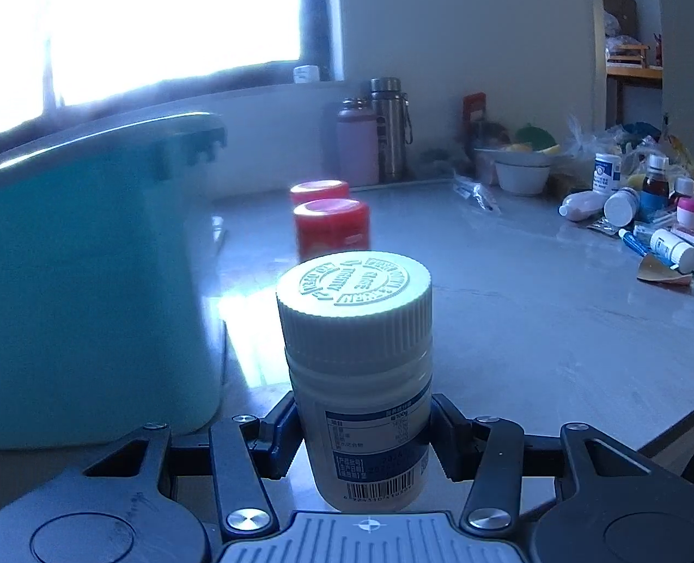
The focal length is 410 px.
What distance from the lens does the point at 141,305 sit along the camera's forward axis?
0.181 m

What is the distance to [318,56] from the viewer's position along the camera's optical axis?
3.084 ft

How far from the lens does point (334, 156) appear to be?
3.044 feet

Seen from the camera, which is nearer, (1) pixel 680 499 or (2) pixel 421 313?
(1) pixel 680 499

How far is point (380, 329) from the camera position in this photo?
0.101 meters

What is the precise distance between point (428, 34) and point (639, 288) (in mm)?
787

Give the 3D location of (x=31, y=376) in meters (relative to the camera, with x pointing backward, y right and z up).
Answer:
(-0.176, -0.180, -0.050)

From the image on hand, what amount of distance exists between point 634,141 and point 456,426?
4.334 meters

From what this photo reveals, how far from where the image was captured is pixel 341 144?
834 millimetres

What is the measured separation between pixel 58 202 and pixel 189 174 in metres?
0.073

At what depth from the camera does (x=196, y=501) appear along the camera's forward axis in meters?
0.172

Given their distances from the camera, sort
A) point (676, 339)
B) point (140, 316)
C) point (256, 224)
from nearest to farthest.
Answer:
point (140, 316) → point (676, 339) → point (256, 224)

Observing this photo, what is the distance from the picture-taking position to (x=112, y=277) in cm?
16.8

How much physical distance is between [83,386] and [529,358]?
29.2cm

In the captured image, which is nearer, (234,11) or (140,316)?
(140,316)

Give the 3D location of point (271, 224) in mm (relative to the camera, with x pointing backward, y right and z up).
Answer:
(-646, -122, 91)

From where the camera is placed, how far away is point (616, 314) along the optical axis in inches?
12.38

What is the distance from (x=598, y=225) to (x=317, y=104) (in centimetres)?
64.5

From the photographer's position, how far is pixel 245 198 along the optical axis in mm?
869

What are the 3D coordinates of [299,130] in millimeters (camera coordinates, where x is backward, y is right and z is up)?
(-886, -110, 344)

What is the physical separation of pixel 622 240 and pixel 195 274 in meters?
0.539

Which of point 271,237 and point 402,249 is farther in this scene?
point 271,237

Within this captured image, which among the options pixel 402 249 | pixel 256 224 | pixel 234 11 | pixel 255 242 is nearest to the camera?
pixel 402 249
